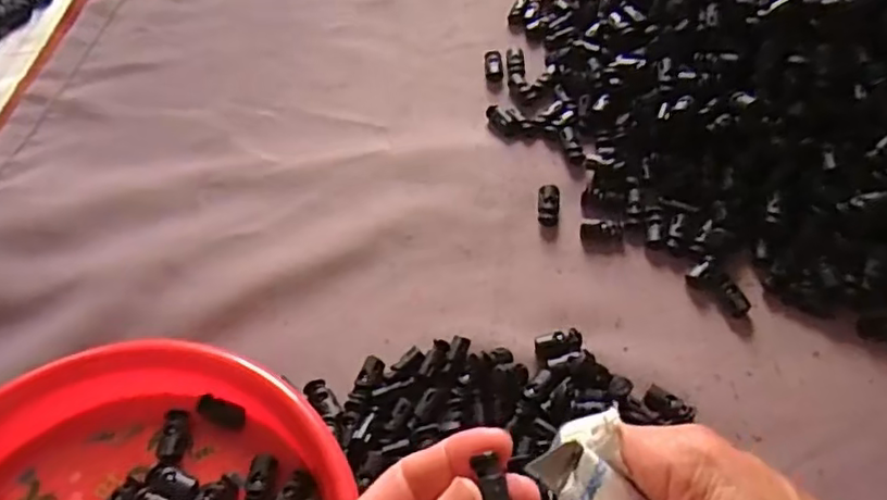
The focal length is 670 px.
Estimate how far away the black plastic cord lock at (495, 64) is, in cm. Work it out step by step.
Edges: (492, 50), (495, 83)
True size: about 2.6 cm
Size in the image = sqrt((495 - 492)^2 + (83 - 50)^2) = 33 px
Distance from the camera = focal length * true size / size in the image = 670 * 2.6 / 33 = 52.8 cm
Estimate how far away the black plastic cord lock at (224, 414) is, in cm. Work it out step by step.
Edges: (196, 403), (245, 422)
True size: about 3.0 cm
Size in the image = sqrt((245 - 196)^2 + (422 - 403)^2) = 53 px
Distance from the camera = focal length * true size / size in the image = 670 * 3.0 / 53 = 37.9 cm
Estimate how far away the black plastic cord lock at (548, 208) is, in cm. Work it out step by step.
Edges: (549, 184), (549, 227)
True size: about 2.9 cm
Size in the image = 227 - 184 = 43 px
Distance from the camera = focal length * true size / size in the image = 670 * 2.9 / 43 = 45.2 cm
